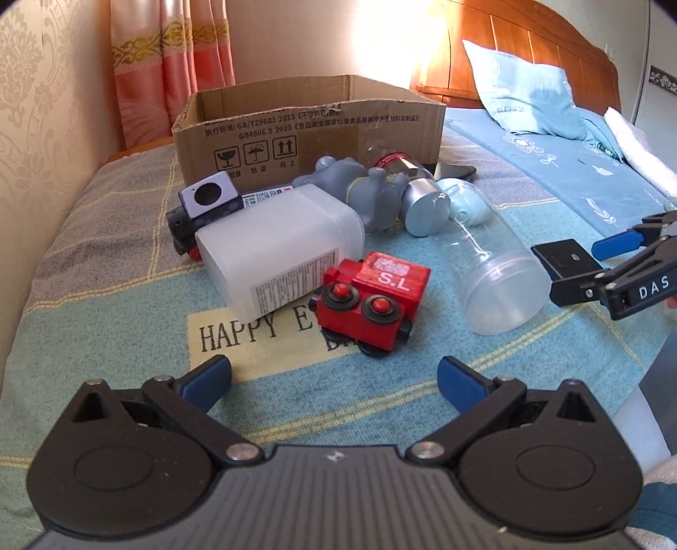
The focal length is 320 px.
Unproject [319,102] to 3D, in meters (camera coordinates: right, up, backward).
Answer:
(-0.025, 0.288, -0.440)

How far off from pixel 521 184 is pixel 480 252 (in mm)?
239

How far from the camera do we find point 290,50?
2.893 feet

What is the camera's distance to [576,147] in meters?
0.886

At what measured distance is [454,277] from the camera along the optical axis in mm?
189

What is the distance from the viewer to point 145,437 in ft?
0.187

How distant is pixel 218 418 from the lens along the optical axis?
0.130 m

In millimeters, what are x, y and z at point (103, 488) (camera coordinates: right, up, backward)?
(-45, -39, -39)

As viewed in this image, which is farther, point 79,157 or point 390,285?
point 79,157

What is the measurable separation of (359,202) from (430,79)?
1.056 meters

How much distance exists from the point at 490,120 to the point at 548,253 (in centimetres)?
100.8

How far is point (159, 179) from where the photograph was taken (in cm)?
29.8

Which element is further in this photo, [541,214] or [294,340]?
[541,214]

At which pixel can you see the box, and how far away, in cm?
(305,126), 23.4 cm

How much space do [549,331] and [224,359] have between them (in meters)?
0.188

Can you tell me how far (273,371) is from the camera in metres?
0.150

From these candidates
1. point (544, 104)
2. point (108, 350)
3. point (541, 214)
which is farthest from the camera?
point (544, 104)

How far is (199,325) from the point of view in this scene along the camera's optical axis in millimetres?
169
